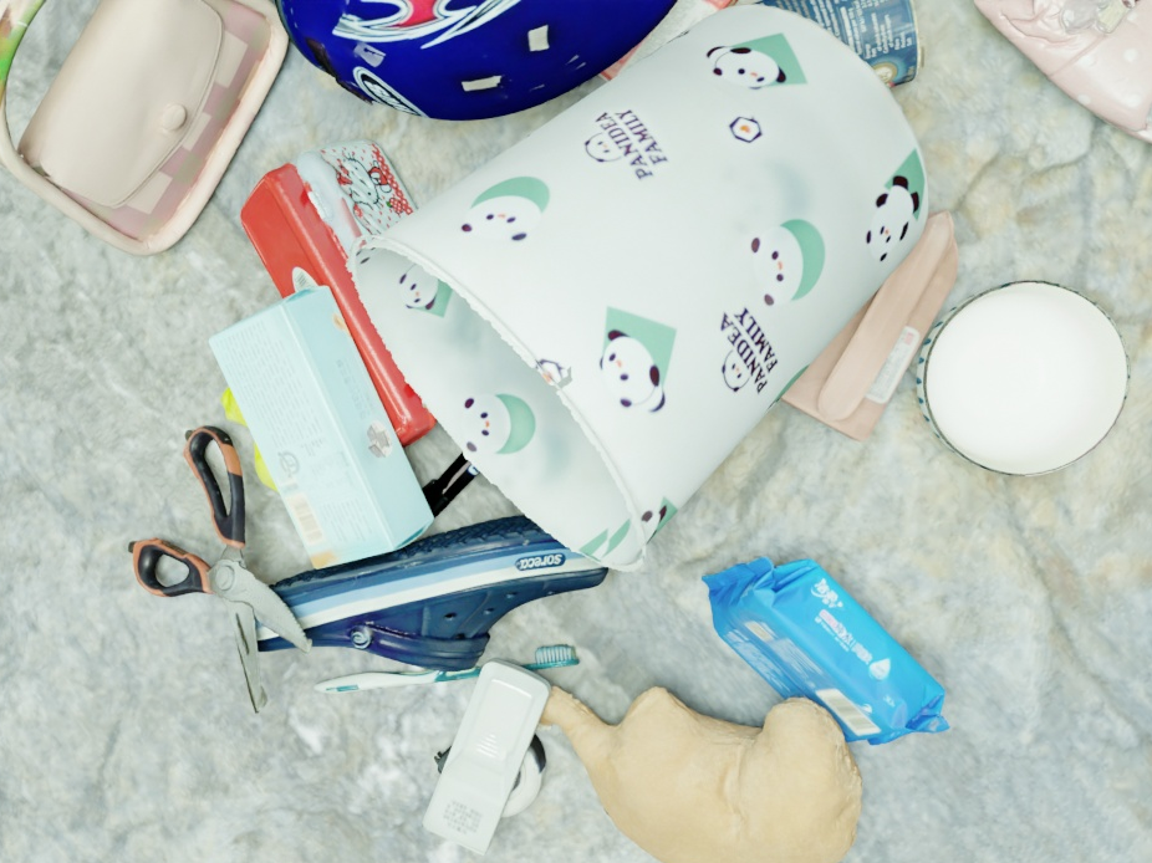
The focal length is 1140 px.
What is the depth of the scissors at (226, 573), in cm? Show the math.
Opposite edges: (197, 427), (260, 709)
Physical size across the view ~ 19.5 cm
Apparent size = sqrt((260 - 197)**2 + (709 - 427)**2) = 289 px
Depth = focal length * physical size / apparent size = 1140 * 19.5 / 289 = 76.9 cm
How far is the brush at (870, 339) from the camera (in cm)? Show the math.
Opposite edges: (951, 217), (794, 407)
Physical size across the view ~ 15.4 cm
Apparent size = sqrt((951 - 794)**2 + (407 - 217)**2) = 246 px
Depth = focal length * physical size / apparent size = 1140 * 15.4 / 246 = 71.4 cm
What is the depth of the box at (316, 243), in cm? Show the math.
Opposite edges: (284, 162), (430, 431)
Physical size across the view ~ 20.8 cm
Apparent size = sqrt((430 - 284)**2 + (431 - 162)**2) = 306 px
Depth = focal length * physical size / apparent size = 1140 * 20.8 / 306 = 77.5 cm
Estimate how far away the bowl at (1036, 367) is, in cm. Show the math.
Opposite edges: (919, 377), (1129, 377)
Physical size across the view ~ 13.0 cm
Apparent size = 1129 - 919 = 210 px
Depth = focal length * physical size / apparent size = 1140 * 13.0 / 210 = 70.6 cm
